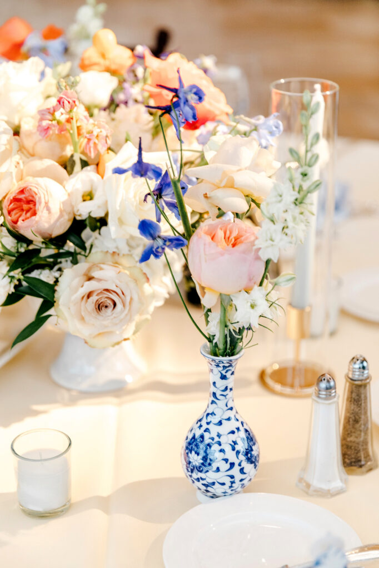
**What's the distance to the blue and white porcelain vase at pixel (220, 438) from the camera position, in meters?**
0.82 m

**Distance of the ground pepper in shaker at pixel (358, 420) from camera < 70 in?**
yes

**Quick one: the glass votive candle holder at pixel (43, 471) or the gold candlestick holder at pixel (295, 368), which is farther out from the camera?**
the gold candlestick holder

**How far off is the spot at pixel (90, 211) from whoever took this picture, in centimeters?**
89 cm

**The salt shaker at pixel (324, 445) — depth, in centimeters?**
85 cm

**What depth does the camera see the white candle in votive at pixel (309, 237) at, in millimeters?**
1004 mm

